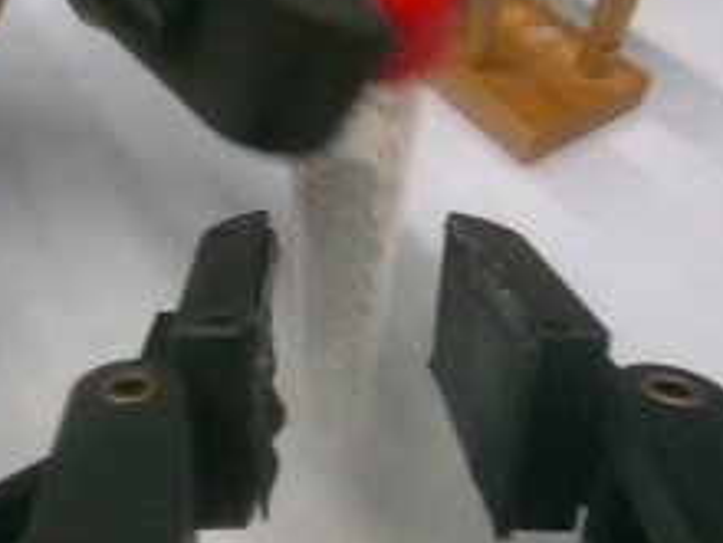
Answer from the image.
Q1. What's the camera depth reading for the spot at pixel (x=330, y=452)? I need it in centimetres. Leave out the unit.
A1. 20.7

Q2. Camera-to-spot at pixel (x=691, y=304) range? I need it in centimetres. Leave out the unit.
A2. 24.9

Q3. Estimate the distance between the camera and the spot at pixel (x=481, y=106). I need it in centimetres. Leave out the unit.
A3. 28.4

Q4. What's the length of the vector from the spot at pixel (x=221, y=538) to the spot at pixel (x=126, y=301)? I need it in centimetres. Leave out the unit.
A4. 8.3

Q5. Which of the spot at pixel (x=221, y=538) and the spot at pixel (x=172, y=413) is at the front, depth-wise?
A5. spot at pixel (x=172, y=413)

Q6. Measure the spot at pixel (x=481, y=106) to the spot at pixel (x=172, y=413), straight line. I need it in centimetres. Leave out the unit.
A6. 24.1

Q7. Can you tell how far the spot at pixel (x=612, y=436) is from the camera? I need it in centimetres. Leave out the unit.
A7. 7.2

